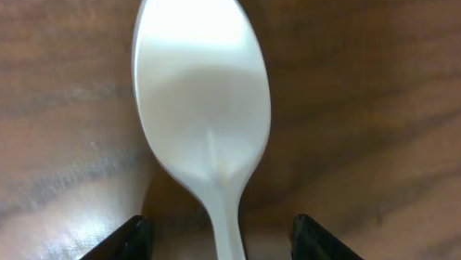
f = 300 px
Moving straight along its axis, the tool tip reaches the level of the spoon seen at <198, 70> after 0.6 inches.
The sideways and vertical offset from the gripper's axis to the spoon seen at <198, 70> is 0.2 inches left and 2.0 inches up.
